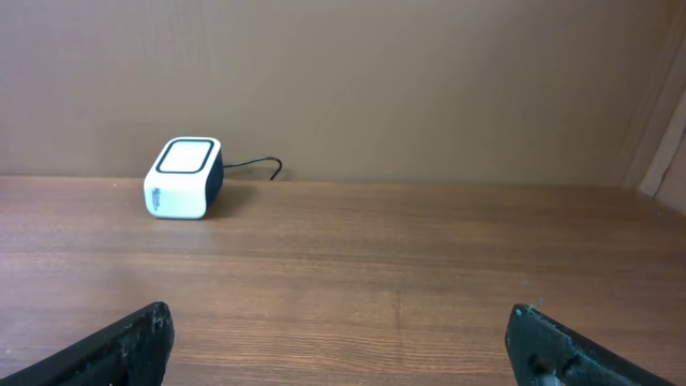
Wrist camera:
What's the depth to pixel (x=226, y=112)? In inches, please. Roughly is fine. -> 23 inches
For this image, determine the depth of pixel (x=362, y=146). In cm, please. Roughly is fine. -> 62 centimeters
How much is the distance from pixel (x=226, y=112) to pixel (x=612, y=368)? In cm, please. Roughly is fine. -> 61 centimeters
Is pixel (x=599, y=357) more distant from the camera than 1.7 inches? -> Yes
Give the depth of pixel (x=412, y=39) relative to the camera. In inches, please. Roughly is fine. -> 21 inches
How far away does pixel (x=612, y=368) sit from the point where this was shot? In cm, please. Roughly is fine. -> 6 centimeters
